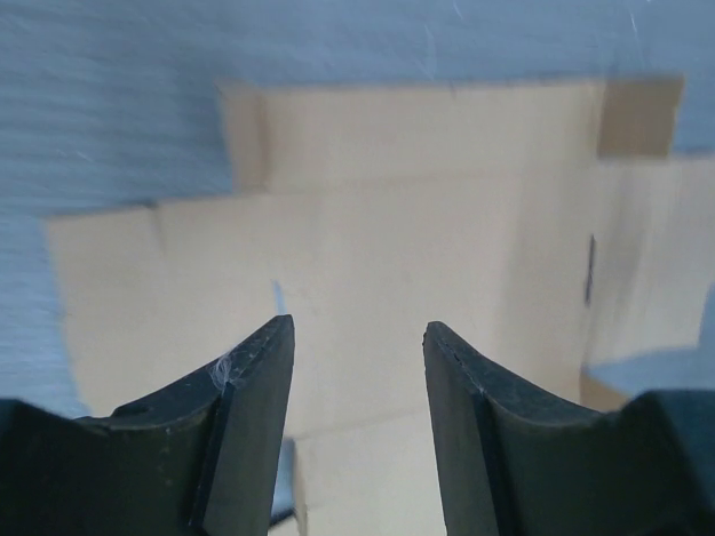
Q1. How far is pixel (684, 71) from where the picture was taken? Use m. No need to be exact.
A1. 0.35m

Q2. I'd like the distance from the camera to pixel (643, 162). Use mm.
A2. 357mm

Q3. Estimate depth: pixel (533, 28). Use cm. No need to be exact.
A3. 30cm

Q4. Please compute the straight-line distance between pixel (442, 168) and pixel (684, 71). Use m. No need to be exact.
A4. 0.22m

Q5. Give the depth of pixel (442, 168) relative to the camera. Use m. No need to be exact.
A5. 0.31m

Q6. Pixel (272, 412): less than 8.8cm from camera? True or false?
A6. False

